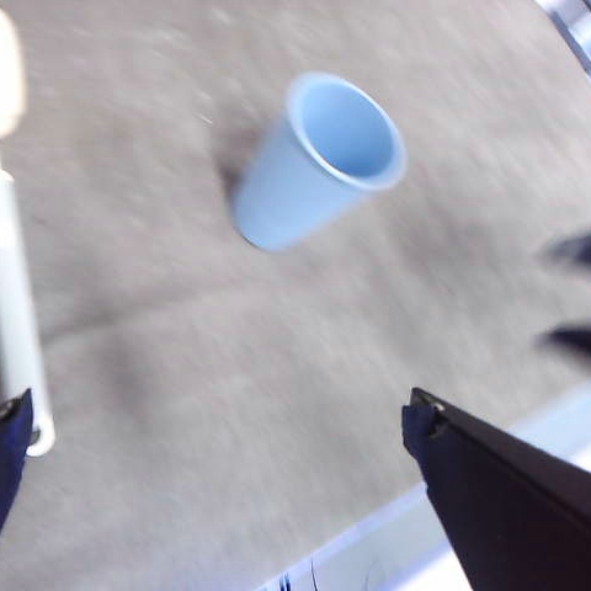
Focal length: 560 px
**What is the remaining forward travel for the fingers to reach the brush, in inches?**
6.9

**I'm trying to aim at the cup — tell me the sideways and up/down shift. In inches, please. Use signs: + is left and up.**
(-2.1, +1.1)

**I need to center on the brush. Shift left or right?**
left

